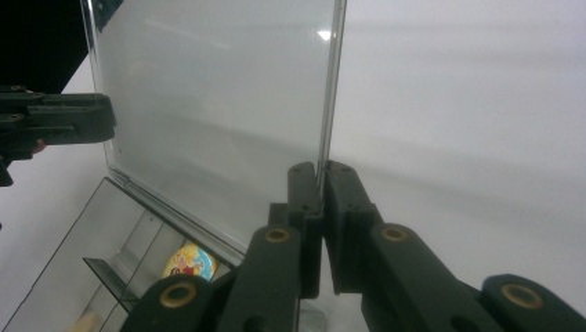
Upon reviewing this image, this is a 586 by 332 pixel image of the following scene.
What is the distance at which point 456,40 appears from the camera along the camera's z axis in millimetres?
188

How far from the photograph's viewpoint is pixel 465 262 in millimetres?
138

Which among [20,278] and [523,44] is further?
[20,278]

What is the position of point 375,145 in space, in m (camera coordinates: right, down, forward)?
(0.050, -0.012, 0.183)

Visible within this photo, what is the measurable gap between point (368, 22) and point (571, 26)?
0.119 meters

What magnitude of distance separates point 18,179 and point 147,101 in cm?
34.2

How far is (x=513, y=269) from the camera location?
129 millimetres

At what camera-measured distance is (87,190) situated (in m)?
0.306

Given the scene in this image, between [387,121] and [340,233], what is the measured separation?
128 millimetres

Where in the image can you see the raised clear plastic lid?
[221, 109]

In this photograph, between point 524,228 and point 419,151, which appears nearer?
point 524,228

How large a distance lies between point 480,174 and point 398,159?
41 mm

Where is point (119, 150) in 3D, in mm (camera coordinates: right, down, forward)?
(-123, -11, 212)

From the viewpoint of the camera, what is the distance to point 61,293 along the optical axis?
8.53 inches

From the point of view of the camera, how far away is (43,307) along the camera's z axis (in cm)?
20.9

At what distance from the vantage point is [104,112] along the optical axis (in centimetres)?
19.4

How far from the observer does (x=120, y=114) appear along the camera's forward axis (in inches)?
7.88

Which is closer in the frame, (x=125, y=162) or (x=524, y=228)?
(x=524, y=228)
